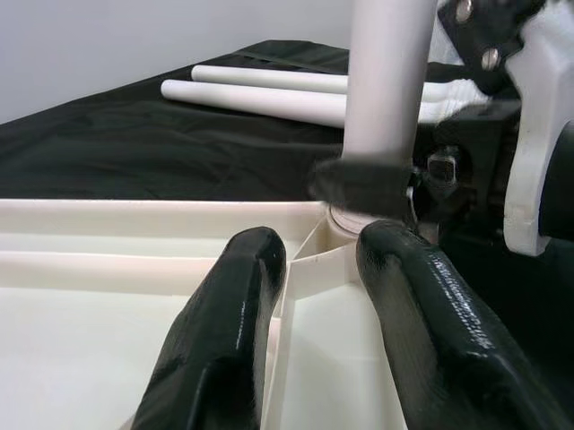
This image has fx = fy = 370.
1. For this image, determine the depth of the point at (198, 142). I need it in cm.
38.3 cm
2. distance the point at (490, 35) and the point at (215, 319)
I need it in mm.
124 mm
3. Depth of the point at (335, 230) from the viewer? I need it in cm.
18.2 cm
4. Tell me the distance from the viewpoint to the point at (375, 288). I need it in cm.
8.7 cm
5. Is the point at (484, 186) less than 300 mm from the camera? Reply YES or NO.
YES
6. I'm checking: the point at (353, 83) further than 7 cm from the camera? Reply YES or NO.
YES
